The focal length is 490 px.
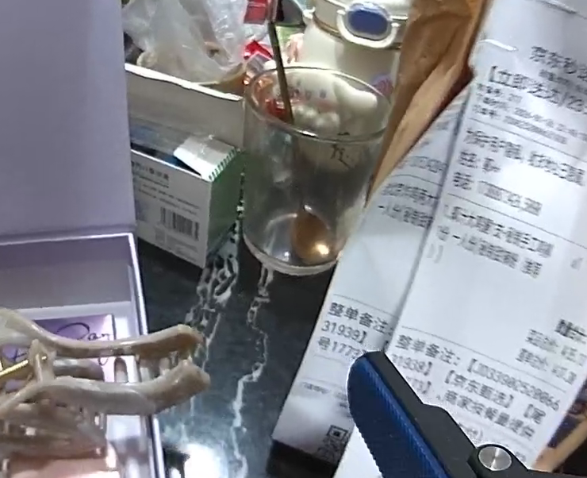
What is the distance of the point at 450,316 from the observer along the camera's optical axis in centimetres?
16.5

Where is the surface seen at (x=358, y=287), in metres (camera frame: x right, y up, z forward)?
(0.023, -0.017, 0.174)

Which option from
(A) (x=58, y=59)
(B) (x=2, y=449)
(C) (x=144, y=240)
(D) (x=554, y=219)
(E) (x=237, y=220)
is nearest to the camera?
(D) (x=554, y=219)

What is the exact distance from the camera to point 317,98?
12.33 inches

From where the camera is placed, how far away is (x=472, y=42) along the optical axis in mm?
120

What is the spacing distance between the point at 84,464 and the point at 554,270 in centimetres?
19.5

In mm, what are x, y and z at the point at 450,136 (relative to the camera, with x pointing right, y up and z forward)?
(53, 32, 154)

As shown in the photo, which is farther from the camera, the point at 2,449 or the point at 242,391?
the point at 242,391

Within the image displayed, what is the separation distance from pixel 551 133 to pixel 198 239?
20.8cm

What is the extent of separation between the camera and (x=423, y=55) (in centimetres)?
17.2

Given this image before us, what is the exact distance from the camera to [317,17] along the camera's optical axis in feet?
1.077

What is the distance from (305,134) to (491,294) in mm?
125

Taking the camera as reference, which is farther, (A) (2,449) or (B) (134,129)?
(B) (134,129)

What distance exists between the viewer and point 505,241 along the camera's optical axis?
154 mm

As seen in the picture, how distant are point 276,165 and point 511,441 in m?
0.183

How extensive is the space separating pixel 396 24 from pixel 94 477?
30.8 centimetres

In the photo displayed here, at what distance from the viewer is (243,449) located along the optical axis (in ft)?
0.740

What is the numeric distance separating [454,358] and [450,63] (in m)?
0.102

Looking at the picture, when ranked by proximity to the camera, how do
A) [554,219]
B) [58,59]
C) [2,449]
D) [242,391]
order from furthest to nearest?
[242,391], [58,59], [2,449], [554,219]

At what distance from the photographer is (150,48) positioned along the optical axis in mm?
311

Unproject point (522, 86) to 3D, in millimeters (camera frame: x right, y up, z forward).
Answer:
(77, 47, 142)

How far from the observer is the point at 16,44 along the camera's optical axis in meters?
0.182

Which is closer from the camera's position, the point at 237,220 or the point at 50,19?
the point at 50,19
